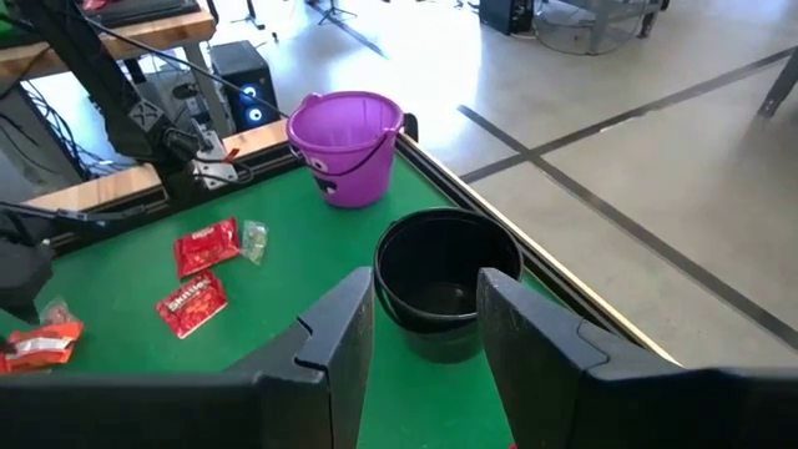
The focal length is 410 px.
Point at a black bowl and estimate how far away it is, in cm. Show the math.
Position in the image: (429, 225)
Edge pixels: (393, 321), (484, 216)
Span in pixels = √((484 − 393)² + (321 − 216)²) = 139 px
Actual span ≈ 15.1 cm
Distance = focal length × actual span / span in pixels = 410 × 15.1 / 139 = 44.5 cm
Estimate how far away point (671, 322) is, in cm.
137.9
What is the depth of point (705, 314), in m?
1.395
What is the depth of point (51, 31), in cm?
44.6
